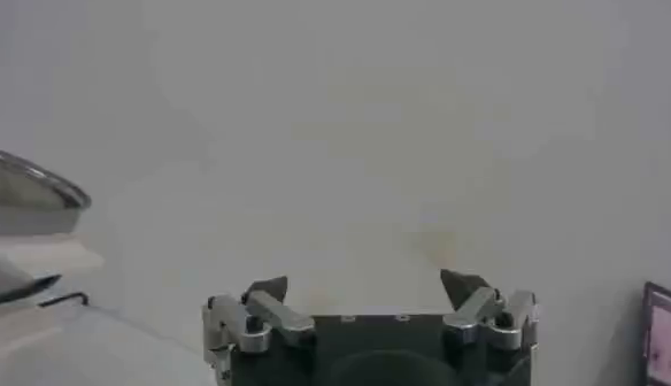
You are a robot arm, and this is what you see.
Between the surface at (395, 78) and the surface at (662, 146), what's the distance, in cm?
43.3 cm

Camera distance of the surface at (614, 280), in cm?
59.8 cm

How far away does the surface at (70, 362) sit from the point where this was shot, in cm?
48.4 cm

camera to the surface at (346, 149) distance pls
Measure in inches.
24.3 in

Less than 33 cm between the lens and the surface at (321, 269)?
no

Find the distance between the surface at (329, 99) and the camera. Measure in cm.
61.3 cm

